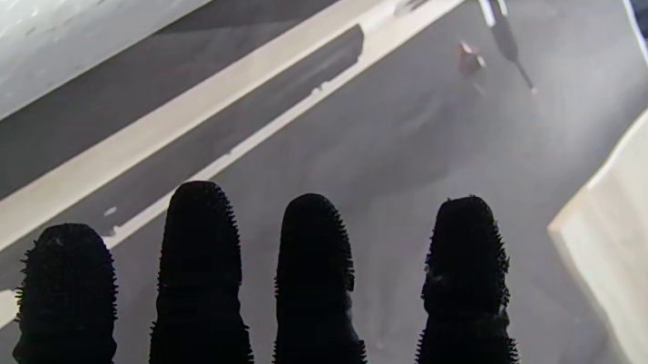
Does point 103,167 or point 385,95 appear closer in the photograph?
point 103,167

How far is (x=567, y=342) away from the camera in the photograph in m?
0.912

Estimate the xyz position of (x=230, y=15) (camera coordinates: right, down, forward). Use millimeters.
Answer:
(-116, -205, 631)

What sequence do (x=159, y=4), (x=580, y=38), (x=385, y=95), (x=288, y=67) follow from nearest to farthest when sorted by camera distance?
(x=159, y=4), (x=288, y=67), (x=385, y=95), (x=580, y=38)

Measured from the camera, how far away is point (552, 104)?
37.46 inches

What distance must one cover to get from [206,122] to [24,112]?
0.190 m

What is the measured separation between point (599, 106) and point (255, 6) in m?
0.759

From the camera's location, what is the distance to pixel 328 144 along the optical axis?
0.689m

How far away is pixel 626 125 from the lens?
1.078 meters

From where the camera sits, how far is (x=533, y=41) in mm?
938

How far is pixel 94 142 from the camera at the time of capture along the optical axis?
1.755ft

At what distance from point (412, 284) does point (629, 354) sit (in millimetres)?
609

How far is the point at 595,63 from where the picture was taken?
104.0cm

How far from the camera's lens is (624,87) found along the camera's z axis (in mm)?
1091

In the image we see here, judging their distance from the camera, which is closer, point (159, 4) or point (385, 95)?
point (159, 4)

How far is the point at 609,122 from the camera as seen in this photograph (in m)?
1.045

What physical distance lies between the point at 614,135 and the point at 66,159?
1.034 metres

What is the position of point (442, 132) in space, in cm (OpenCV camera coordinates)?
(18.8, -7.8, 79.8)

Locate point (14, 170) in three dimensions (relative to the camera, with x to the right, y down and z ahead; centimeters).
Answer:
(-30.8, -1.1, 49.1)

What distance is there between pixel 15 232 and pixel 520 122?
79.0 cm

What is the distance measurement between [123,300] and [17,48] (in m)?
0.282

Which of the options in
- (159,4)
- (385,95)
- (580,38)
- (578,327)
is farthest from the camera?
(580,38)

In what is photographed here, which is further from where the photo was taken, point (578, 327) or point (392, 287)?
point (578, 327)
